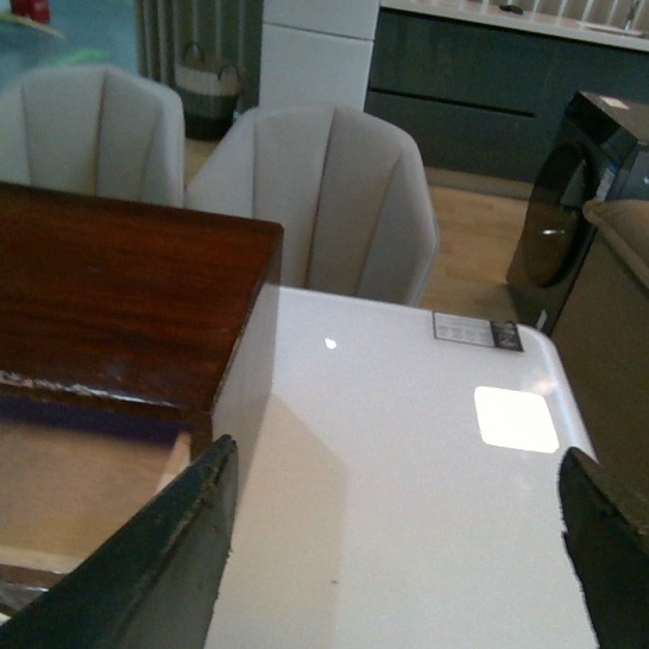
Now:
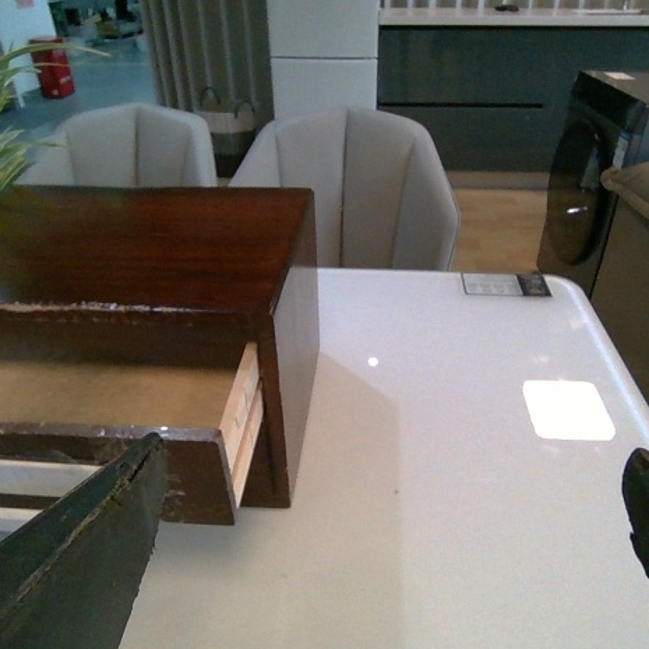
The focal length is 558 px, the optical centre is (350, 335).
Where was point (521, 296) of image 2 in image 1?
[492, 348]
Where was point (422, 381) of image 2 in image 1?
[377, 440]
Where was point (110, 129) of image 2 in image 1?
[73, 90]
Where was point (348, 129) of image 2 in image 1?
[333, 130]
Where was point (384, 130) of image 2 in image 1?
[371, 137]
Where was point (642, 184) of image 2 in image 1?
[623, 223]
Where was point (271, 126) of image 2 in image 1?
[251, 114]
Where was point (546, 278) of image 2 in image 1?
[519, 328]
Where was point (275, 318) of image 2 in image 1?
[215, 416]
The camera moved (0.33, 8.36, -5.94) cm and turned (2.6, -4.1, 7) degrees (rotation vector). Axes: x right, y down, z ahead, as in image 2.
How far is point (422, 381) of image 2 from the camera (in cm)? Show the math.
Same point in image 1: (377, 440)
Lens distortion: small
Without the rotation = (377, 440) rotated by (-2.6, 4.1, -7) degrees = (432, 461)
Parallax in y = 461 - 381 = 80 px
Pixels from centre = 461 - 335 = 126 px
Depth = (focal length × move down - pixels from centre × move ahead) / parallax = (558 × 8.36 - 126 × (-5.94)) / 80 = (4664.88 - (-748.44)) / 80 = 5413.32 / 80 = 67.7 cm
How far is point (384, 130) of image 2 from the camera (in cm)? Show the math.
Same point in image 1: (371, 137)
Lens distortion: small
Without the rotation = (371, 137) rotated by (-2.6, 4.1, -7) degrees = (388, 161)
Parallax in y = 161 - 130 = 31 px
Pixels from centre = 161 - 335 = -174 px
Depth = (focal length × move down - pixels from centre × move ahead) / parallax = (558 × 8.36 - (-174) × (-5.94)) / 31 = (4664.88 - 1033.56) / 31 = 3631.32 / 31 = 117.1 cm
